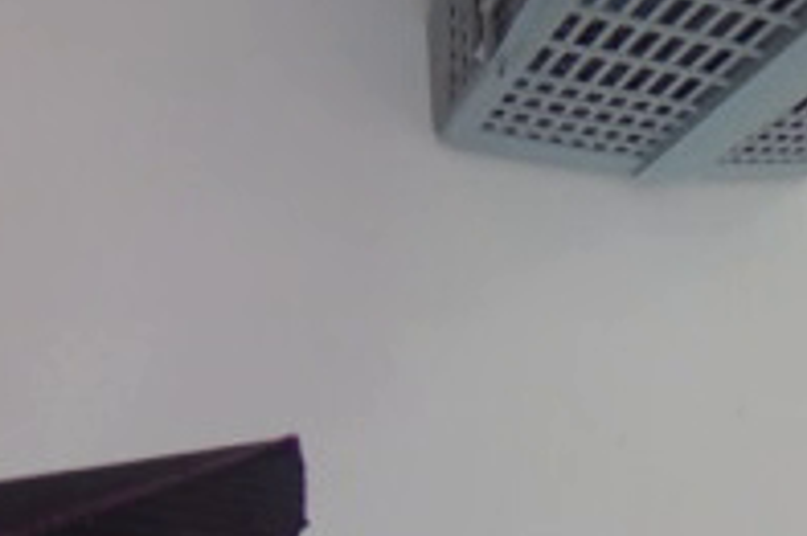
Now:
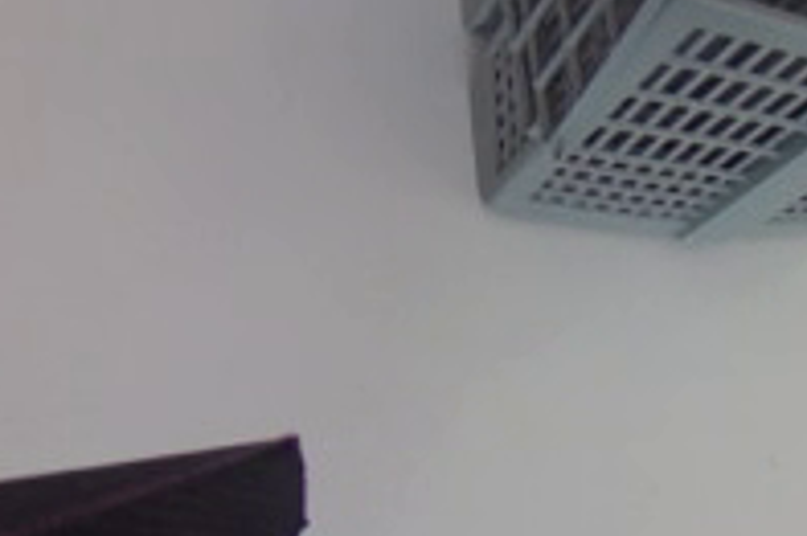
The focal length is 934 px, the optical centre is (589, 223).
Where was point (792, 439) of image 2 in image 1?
[760, 395]
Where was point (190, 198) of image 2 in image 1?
[148, 137]
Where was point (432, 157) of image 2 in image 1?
[390, 99]
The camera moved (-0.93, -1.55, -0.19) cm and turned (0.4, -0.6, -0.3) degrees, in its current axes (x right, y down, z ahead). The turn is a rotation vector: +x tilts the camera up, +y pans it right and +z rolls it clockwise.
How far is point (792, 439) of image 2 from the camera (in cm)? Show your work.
Same point in image 1: (760, 395)
Lens distortion: too large to triangulate
Depth ~ 28.9 cm
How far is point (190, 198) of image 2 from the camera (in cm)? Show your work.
Same point in image 1: (148, 137)
Lens distortion: too large to triangulate
Depth ~ 23.4 cm
